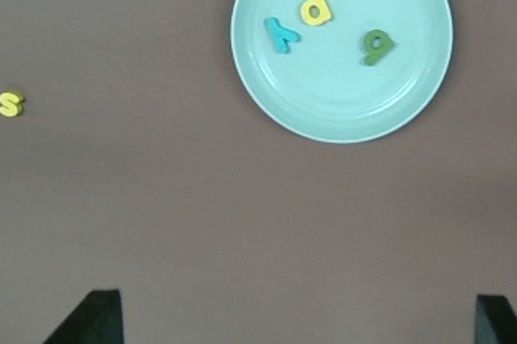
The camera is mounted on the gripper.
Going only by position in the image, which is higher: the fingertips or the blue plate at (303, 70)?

the blue plate at (303, 70)

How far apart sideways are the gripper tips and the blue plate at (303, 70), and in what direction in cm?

2.4 centimeters left

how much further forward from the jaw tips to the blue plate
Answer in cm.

41.3 centimeters

